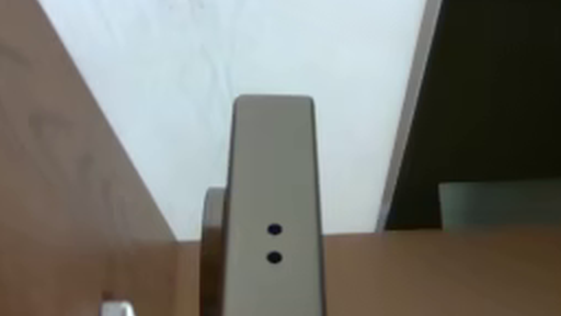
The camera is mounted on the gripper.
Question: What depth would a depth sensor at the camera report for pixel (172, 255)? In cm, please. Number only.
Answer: 125.8

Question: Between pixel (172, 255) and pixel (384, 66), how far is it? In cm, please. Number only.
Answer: 64.2

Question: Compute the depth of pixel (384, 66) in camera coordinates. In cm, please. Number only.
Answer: 75.9

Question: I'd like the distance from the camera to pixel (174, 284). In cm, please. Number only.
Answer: 126.9

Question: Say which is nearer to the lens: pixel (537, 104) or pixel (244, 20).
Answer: pixel (244, 20)

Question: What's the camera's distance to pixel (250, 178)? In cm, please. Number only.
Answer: 10.5

